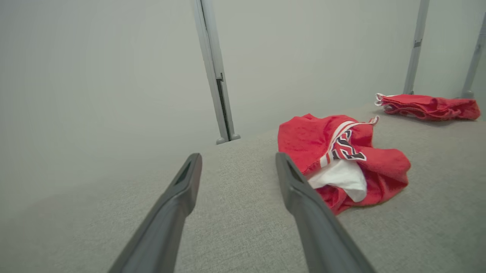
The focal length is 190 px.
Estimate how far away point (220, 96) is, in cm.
76.4
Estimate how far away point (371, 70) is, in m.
0.873
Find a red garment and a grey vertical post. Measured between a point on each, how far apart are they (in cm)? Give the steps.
Red garment: pixel (427, 107), depth ≈ 38.3 cm
Grey vertical post: pixel (419, 29), depth ≈ 82.9 cm
Difference across the image ≈ 64.1 cm
Depth difference = 82.9 − 38.3 = 44.6 cm
Distance = √(difference across the image² + depth difference²) = √(64.1² + 44.6²) = 78.1 cm
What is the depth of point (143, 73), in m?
0.627
